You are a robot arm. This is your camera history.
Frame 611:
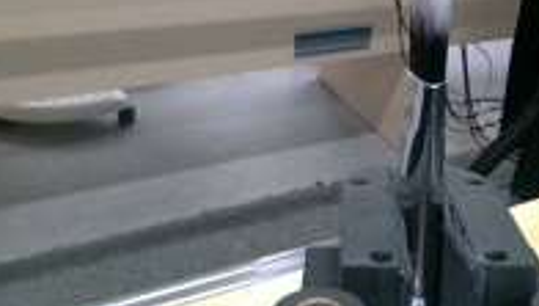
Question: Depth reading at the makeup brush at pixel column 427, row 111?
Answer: ~0.09 metres

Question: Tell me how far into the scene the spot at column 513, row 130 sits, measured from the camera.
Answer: ~1.44 metres

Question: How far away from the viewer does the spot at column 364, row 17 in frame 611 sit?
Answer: ~1.50 metres

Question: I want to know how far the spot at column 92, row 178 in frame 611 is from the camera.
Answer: ~1.64 metres

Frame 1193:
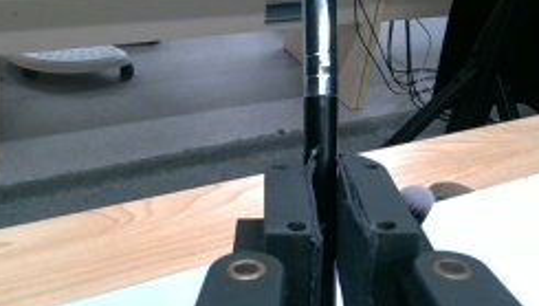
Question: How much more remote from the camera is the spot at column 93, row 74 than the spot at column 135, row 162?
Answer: ~0.41 metres

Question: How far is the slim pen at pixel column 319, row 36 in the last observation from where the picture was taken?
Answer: ~0.11 metres

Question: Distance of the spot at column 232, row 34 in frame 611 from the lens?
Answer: ~1.39 metres

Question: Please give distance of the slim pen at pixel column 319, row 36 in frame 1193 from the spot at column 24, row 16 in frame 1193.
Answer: ~1.23 metres

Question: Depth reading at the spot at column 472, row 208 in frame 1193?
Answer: ~0.35 metres

